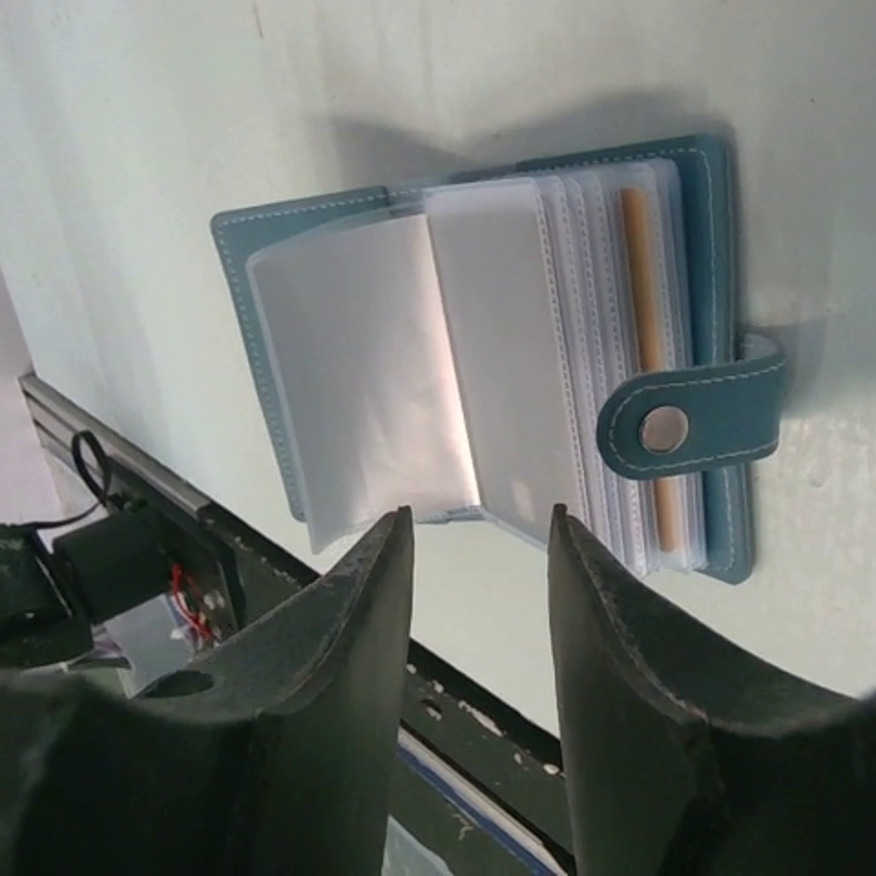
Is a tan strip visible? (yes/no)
Yes
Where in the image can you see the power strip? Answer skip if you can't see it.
skip
